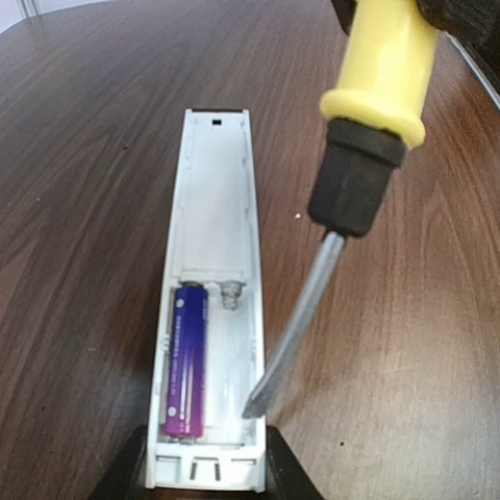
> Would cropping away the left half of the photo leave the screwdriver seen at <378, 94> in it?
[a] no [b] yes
b
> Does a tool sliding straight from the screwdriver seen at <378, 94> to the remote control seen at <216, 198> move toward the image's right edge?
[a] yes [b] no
b
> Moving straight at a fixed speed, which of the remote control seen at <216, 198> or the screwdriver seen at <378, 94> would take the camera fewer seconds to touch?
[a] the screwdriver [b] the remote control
a
